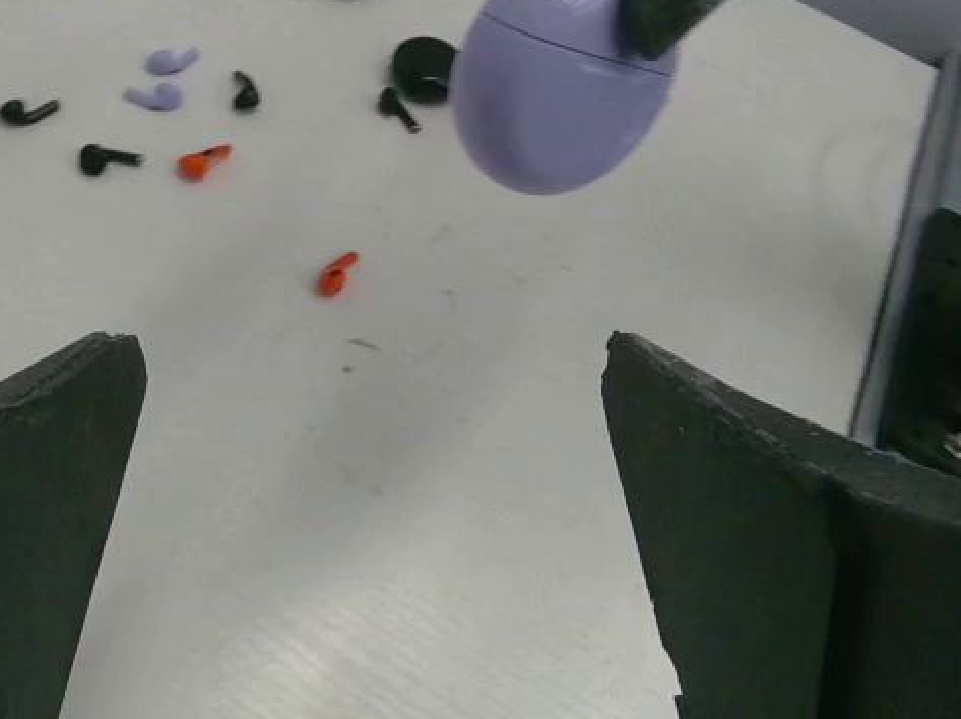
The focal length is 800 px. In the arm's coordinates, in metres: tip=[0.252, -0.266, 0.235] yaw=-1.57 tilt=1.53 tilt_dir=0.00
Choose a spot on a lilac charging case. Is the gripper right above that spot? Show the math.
Lilac charging case: at (553, 94)
Where the gripper would land: (283, 623)
Offset right in the picture ≈ 0.028 m
Offset up in the picture ≈ 0.035 m
Picture right, in the arm's axes = (cos(yaw), sin(yaw)) = (cos(-1.57), sin(-1.57)) = (0.001, -1.000)
Picture up, in the arm's axes = (-sin(yaw), cos(yaw)) = (1.000, 0.001)
Move = offset right · picture right + offset up · picture up = 0.028 · (0.001, -1.000) + 0.035 · (1.000, 0.001) = (0.035, -0.028) m
New position = tip + move = (0.252, -0.266) + (0.035, -0.028) = (0.287, -0.294) m
Length of the move = √(0.035² + (-0.028)²) = 0.045 m
Lined up (within 0.02 m)? 0.045 ≥ 0.02, so no
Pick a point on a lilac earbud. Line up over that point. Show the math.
Lilac earbud: at (165, 63)
Where the gripper would land: (283, 623)
Offset right in the picture ≈ -0.097 m
Offset up in the picture ≈ 0.302 m
Picture right, in the arm's axes = (cos(yaw), sin(yaw)) = (cos(-1.57), sin(-1.57)) = (0.001, -1.000)
Picture up, in the arm's axes = (-sin(yaw), cos(yaw)) = (1.000, 0.001)
Move = offset right · picture right + offset up · picture up = -0.097 · (0.001, -1.000) + 0.302 · (1.000, 0.001) = (0.302, 0.097) m
New position = tip + move = (0.252, -0.266) + (0.302, 0.097) = (0.554, -0.169) m
Length of the move = √(0.302² + 0.097²) = 0.317 m
Already lined up (within 0.02 m)? 0.317 ≥ 0.02, so no
